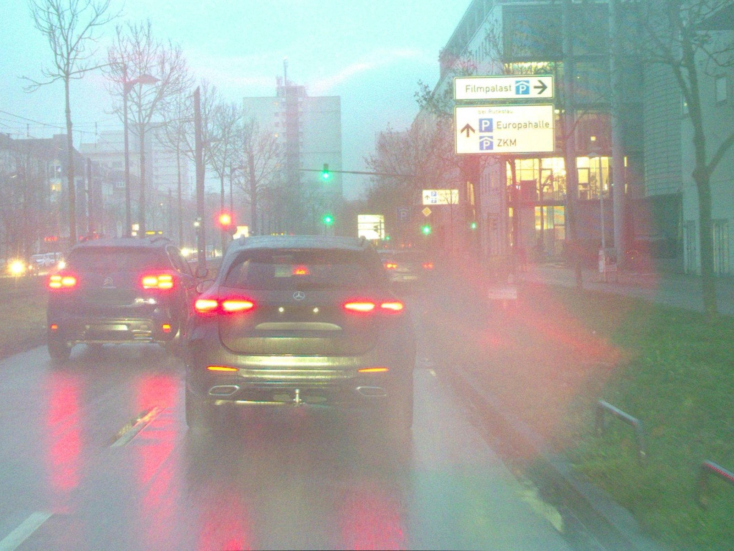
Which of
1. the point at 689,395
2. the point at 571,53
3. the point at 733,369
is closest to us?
the point at 689,395

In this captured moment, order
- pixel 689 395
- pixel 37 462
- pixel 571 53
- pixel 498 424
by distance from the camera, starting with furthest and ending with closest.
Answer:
pixel 571 53 > pixel 689 395 > pixel 498 424 > pixel 37 462

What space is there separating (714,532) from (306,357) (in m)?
4.92

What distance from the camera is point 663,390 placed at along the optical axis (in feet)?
46.7

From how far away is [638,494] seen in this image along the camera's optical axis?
8893 mm

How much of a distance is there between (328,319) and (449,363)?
100 cm

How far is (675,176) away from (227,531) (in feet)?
68.1

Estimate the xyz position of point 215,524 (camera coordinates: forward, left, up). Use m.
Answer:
(11.68, 1.13, -1.84)

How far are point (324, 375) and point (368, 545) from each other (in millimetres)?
1290

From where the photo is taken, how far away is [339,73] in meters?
31.2

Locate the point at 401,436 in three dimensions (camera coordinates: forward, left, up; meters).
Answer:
(11.77, -0.26, -1.19)

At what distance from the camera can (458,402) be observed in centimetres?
1180

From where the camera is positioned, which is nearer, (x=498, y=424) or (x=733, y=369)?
(x=498, y=424)

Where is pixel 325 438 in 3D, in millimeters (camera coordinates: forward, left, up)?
(11730, 307, -1208)

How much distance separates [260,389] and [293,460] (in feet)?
1.91

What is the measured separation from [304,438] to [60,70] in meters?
26.0

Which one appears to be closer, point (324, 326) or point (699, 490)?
point (699, 490)

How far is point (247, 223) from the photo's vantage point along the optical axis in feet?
38.7

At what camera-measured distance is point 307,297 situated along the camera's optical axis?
11.8 meters

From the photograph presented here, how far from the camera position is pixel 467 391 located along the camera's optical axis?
1172cm

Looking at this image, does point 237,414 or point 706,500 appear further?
point 237,414

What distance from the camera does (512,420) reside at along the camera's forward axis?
38.9 ft

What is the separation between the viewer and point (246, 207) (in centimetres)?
1188
